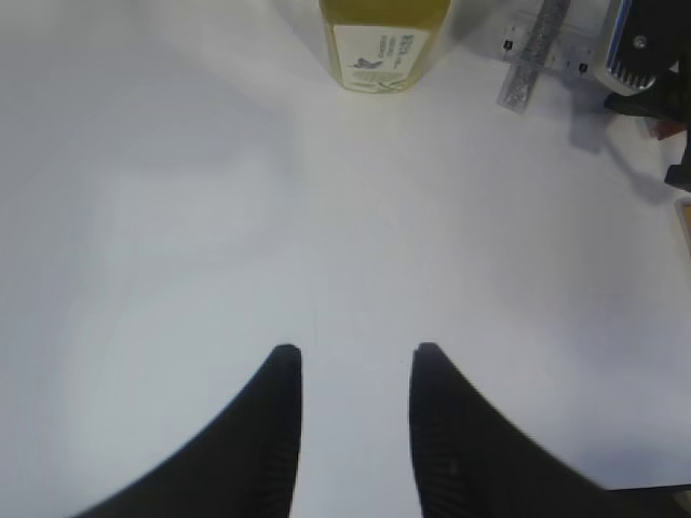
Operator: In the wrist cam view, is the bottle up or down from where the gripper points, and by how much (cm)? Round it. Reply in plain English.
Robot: Should be 7 centimeters up.
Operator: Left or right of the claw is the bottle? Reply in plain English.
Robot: Right, that's it.
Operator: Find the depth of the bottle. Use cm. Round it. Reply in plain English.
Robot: 25 centimeters, roughly.
